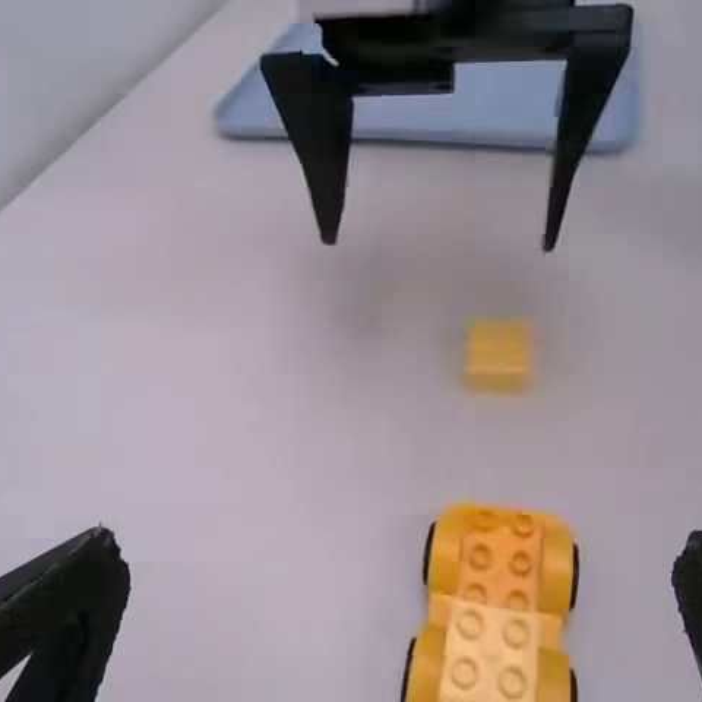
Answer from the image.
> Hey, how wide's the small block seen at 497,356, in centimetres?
I'd put it at 3.6 cm.
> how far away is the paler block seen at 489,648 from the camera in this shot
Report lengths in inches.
The depth is 7.7 in.
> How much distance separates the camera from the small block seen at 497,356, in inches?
About 11.9 in from the camera.
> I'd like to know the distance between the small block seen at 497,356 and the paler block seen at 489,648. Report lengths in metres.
Around 0.149 m.
